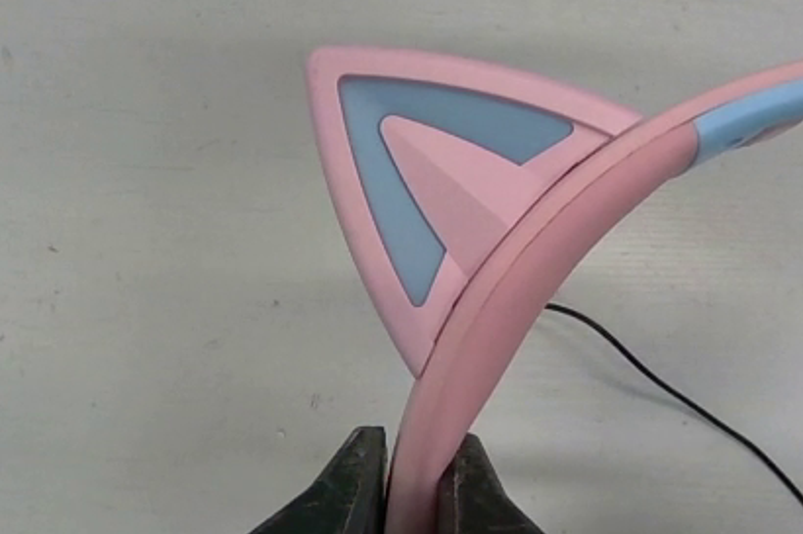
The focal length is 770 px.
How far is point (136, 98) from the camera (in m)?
0.320
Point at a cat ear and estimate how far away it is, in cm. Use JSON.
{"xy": [443, 147], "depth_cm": 12.0}
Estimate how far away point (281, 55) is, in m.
0.323
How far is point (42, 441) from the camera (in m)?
0.324
